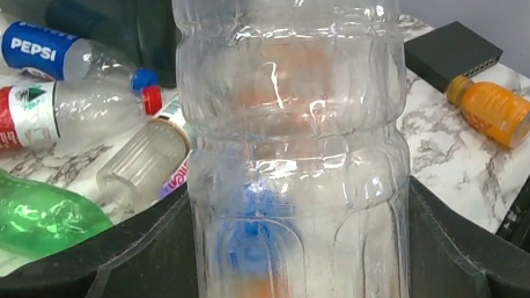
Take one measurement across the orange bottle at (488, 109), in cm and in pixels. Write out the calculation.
Real size ≈ 6.4 cm
Edges: (478, 129), (502, 87)
Apparent size = sqrt((502 - 478)^2 + (129 - 87)^2) = 48 px
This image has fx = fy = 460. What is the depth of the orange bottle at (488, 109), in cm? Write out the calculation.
Distance = focal length * real size / apparent size = 460 * 6.4 / 48 = 61.3 cm
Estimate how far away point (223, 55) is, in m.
0.099
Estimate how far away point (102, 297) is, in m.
0.073
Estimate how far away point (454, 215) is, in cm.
10.7
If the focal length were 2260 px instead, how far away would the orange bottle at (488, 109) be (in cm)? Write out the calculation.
Distance = focal length * real size / apparent size = 2260 * 6.4 / 48 = 301.3 cm
